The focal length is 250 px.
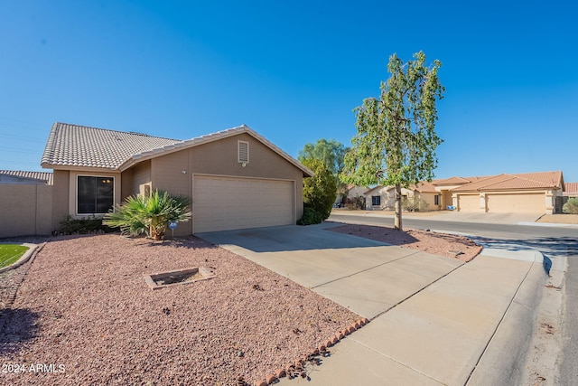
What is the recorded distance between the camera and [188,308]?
12.4ft

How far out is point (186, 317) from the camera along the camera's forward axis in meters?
3.52

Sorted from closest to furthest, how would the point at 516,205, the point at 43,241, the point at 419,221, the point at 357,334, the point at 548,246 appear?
the point at 357,334
the point at 43,241
the point at 548,246
the point at 419,221
the point at 516,205

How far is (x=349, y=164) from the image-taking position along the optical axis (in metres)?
12.9

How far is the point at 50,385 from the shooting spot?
226 cm

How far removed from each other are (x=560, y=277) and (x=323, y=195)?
10.2 m

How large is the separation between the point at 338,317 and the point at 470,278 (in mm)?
4300

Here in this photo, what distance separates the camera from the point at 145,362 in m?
2.60

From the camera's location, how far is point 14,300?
12.8ft

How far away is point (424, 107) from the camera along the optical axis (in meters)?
11.3

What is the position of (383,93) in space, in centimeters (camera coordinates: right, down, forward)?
(444, -467, 1194)

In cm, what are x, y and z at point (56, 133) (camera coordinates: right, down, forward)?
(-1229, -315, 1341)

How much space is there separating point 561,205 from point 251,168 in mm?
35869

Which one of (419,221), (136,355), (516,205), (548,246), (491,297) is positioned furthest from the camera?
(516,205)

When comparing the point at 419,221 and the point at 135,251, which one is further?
the point at 419,221

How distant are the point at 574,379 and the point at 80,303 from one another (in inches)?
255

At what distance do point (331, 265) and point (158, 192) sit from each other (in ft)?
21.0

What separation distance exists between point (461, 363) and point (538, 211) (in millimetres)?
32500

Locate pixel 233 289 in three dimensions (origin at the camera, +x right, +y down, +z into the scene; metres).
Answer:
(-1.00, 1.74, 4.57)

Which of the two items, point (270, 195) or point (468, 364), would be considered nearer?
point (468, 364)

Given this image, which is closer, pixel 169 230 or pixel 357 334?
pixel 357 334

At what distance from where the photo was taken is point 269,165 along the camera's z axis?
1259 cm

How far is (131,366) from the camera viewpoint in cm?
253
